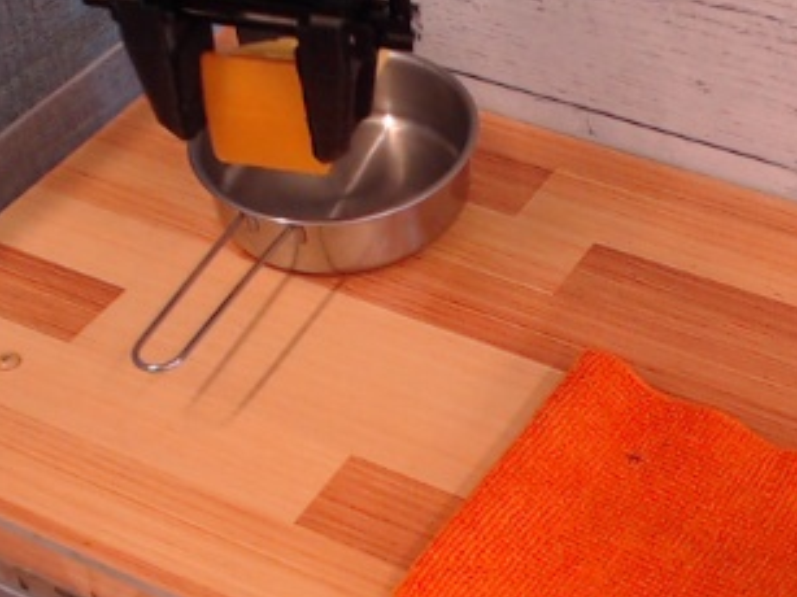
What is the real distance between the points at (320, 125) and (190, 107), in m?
0.05
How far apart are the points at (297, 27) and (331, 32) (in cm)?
1.8
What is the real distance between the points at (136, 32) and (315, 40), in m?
0.06
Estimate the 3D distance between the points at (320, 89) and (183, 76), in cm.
5.0
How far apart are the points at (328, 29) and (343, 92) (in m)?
0.02
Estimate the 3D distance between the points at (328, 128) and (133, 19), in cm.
6.2
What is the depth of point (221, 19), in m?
0.46
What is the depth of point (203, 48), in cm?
48.5
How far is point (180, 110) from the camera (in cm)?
47.7
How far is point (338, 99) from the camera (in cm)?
45.5
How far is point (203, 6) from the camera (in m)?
0.45
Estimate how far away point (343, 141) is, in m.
0.47
